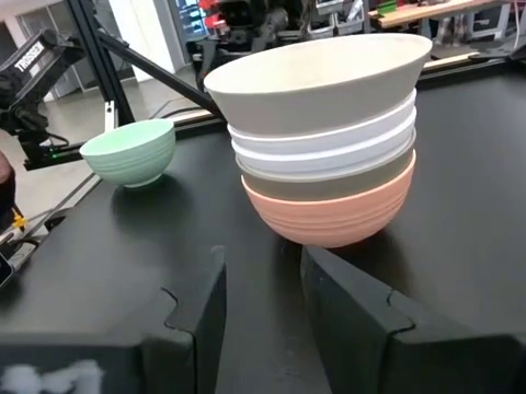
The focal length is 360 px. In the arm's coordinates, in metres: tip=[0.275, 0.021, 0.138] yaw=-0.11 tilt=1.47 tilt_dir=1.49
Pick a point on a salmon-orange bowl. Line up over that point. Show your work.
Salmon-orange bowl: pixel (329, 223)
Going straight down, the gripper lands: below the image
Error right in the image ≈ 0.045 m
Error up in the image ≈ 0.142 m
Image right, in the arm's axes = (cos(yaw), sin(yaw)) = (cos(-0.11), sin(-0.11)) = (0.994, -0.110)
Image up, in the arm's axes = (-sin(yaw), cos(yaw)) = (0.110, 0.994)
Move = error right × image right + error up × image up = 0.045 × (0.994, -0.110) + 0.142 × (0.110, 0.994) = (0.060, 0.136) m
New position = tip + move = (0.275, 0.021) + (0.060, 0.136) = (0.335, 0.157) m
Length of the move = √(0.060² + 0.136²) = 0.149 m
Lined up already (within 0.02 m)? 0.149 ≥ 0.02, so no
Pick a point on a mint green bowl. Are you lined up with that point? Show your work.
Mint green bowl: pixel (129, 153)
Going straight down, the gripper lands: below the image
Error right in the image ≈ -0.169 m
Error up in the image ≈ 0.382 m
Image right, in the arm's axes = (cos(yaw), sin(yaw)) = (cos(-0.11), sin(-0.11)) = (0.994, -0.110)
Image up, in the arm's axes = (-sin(yaw), cos(yaw)) = (0.110, 0.994)
Move = error right × image right + error up × image up = -0.169 × (0.994, -0.110) + 0.382 × (0.110, 0.994) = (-0.126, 0.398) m
New position = tip + move = (0.275, 0.021) + (-0.126, 0.398) = (0.149, 0.419) m
Length of the move = √((-0.126)² + 0.398²) = 0.417 m
Lined up (within 0.02 m)? 0.417 ≥ 0.02, so no
